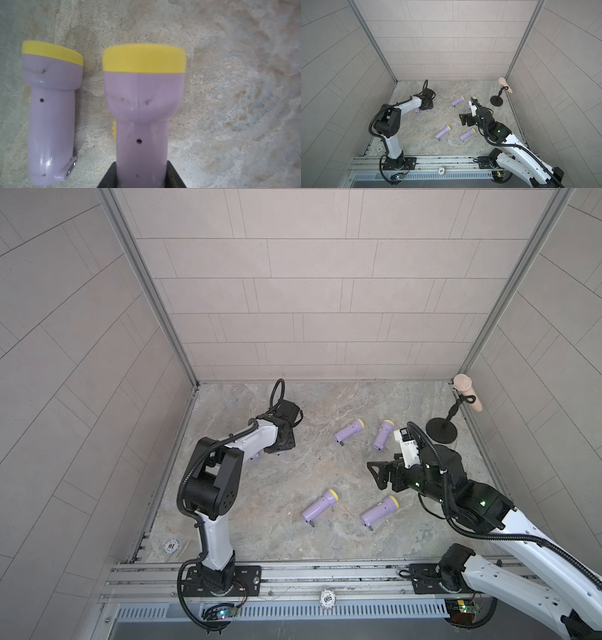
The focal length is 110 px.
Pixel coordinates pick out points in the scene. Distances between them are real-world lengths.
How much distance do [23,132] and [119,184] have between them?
0.140 meters

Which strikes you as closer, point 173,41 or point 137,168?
point 137,168

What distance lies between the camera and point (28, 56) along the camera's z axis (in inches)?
3.28

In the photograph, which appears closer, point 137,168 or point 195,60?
point 137,168

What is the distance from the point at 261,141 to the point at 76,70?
0.205 m

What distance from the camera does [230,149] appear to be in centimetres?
12.9

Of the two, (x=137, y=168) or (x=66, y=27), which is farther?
(x=66, y=27)

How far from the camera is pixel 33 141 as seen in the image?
91 mm

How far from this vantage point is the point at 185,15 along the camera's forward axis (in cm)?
13.0

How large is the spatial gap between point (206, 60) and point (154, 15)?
72 mm

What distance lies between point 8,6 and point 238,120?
0.284 m

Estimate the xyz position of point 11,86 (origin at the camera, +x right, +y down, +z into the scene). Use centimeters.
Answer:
(-16.3, -0.8, 12.0)

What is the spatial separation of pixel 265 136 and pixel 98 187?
172mm

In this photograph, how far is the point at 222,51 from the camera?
13.1cm

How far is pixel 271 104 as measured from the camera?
5.20 inches

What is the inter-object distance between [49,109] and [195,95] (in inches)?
5.68

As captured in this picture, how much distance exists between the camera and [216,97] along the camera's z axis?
0.130 metres

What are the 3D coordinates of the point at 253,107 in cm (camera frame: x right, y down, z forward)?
(11.1, 1.4, 13.1)

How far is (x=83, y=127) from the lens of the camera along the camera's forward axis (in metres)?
0.122

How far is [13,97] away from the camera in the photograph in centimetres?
12.0

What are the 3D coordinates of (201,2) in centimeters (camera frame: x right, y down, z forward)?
(5.3, -9.0, 13.1)
